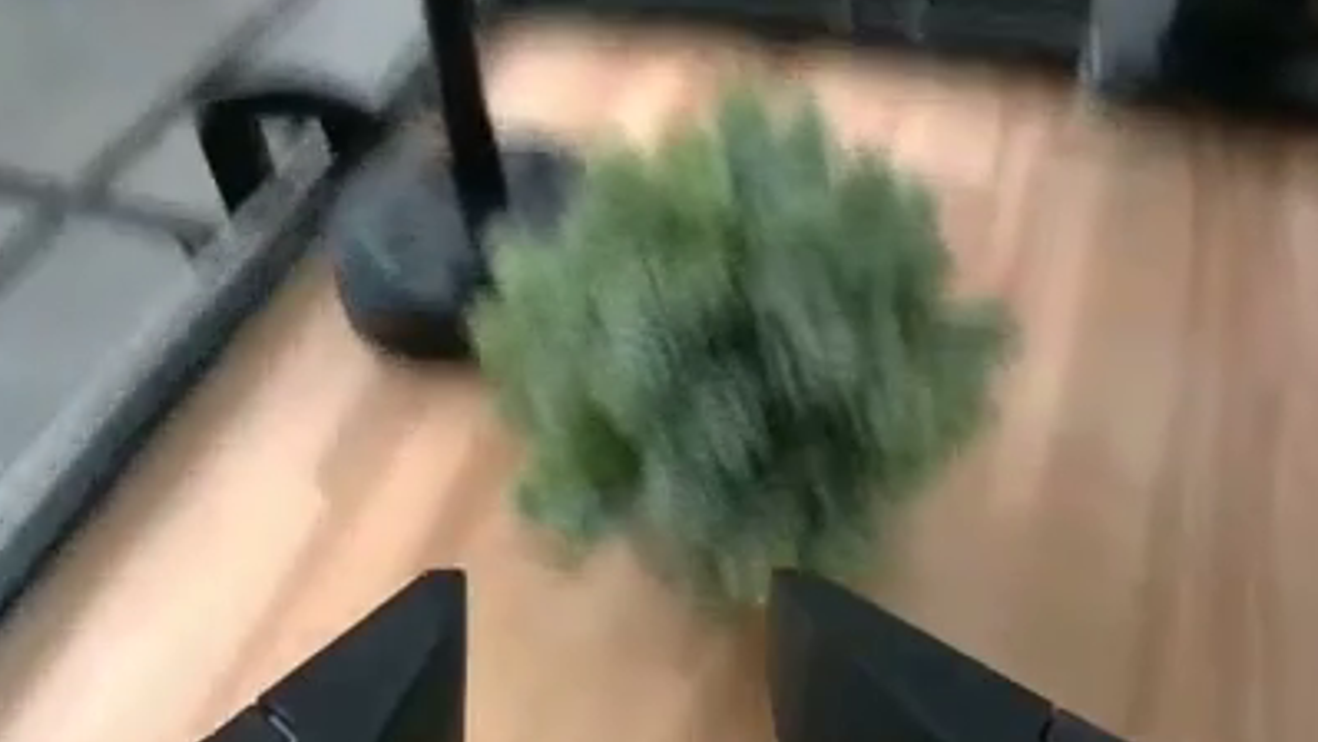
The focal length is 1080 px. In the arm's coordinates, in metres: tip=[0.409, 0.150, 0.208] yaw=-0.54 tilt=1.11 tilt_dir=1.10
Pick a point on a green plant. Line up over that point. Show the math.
Green plant: pixel (733, 379)
Where the gripper would land: below the picture
Gap right in the picture ≈ 0.024 m
Gap up in the picture ≈ 0.130 m
Picture right, in the arm's axes = (cos(yaw), sin(yaw)) = (cos(-0.54), sin(-0.54)) = (0.858, -0.514)
Picture up, in the arm's axes = (-sin(yaw), cos(yaw)) = (0.514, 0.858)
Move = gap right * picture right + gap up * picture up = 0.024 * (0.858, -0.514) + 0.130 * (0.514, 0.858) = (0.087, 0.099) m
Goal = tip + move = (0.409, 0.150) + (0.087, 0.099) = (0.496, 0.249) m
Length of the move = sqrt(0.087^2 + 0.099^2) = 0.132 m
Lined up to begin with (within 0.02 m)? 0.132 >= 0.02, so no
